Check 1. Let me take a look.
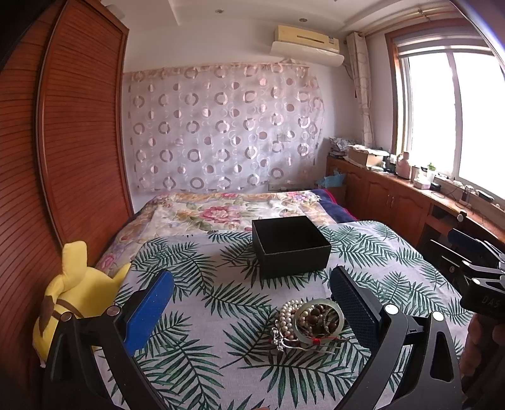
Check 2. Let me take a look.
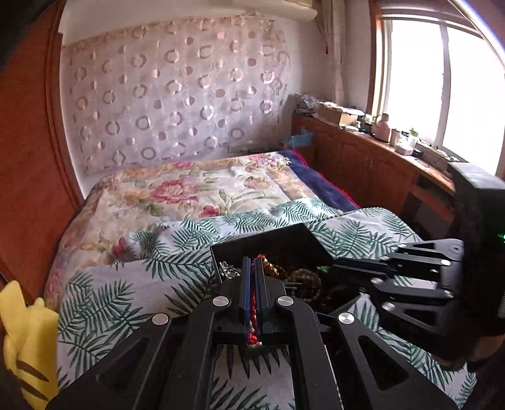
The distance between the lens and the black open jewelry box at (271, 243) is 0.25 m.
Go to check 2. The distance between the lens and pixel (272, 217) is 0.77 m.
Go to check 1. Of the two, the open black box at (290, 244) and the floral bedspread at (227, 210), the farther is the floral bedspread.
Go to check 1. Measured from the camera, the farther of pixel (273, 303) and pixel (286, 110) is pixel (286, 110).
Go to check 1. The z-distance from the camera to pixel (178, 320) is 0.25 m.
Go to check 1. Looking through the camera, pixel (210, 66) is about 1.63 m away.
